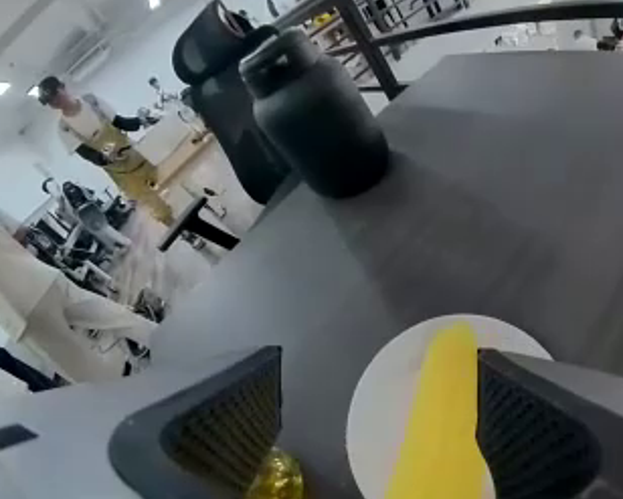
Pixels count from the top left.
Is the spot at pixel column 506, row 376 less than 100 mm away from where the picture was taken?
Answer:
Yes.
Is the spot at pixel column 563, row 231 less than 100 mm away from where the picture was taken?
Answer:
No.
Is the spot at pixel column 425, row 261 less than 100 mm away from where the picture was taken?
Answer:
No.
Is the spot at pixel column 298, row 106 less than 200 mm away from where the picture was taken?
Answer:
No.
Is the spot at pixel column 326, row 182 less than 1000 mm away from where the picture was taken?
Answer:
Yes.
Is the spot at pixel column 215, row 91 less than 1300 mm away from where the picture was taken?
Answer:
Yes.
